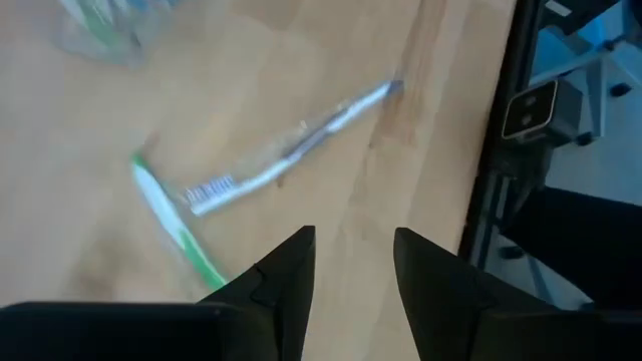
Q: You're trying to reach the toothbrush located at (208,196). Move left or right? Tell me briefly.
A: Pretty sure it's left.
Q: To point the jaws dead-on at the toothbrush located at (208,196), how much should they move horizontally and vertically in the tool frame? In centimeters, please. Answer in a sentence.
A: It's 8.8 cm to the left and 2.7 cm down in the gripper's frame.
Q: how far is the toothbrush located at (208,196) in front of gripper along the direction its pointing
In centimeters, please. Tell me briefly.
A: Looks like 10.5 cm.
